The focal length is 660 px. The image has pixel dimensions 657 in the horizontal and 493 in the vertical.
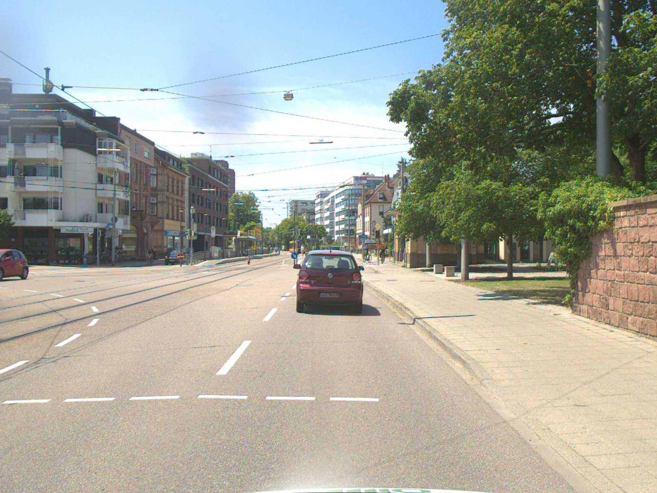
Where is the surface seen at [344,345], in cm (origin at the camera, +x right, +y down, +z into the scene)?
(26, 152, 1071)

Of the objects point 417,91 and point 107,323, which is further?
point 417,91

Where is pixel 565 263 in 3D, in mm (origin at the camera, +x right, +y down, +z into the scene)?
(4674, 325, 12982)

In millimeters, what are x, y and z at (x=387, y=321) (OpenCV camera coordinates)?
(1300, 1559, 14520)

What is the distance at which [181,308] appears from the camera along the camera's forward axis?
58.6ft

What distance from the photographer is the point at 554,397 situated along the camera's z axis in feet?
22.3

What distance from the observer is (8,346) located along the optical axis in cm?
1135

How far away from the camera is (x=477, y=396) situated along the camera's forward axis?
7132 millimetres

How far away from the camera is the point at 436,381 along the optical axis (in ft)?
25.6

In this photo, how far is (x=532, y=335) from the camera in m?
10.5

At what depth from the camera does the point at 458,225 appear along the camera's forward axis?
30.6 m

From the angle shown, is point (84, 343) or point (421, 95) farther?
point (421, 95)

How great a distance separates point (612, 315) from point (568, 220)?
197 centimetres

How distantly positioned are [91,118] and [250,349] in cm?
6842

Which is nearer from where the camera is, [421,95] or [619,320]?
[619,320]

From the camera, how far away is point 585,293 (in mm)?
12508

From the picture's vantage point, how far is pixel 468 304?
54.6 feet

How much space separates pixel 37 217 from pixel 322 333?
53.4m

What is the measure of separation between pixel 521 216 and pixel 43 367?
2364cm

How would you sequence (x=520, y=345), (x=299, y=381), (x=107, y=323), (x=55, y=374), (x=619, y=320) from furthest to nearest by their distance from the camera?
(x=107, y=323)
(x=619, y=320)
(x=520, y=345)
(x=55, y=374)
(x=299, y=381)

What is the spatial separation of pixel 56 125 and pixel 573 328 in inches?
2257

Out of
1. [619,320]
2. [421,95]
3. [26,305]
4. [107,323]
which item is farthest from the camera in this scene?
[26,305]

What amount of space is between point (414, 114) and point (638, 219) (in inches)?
344
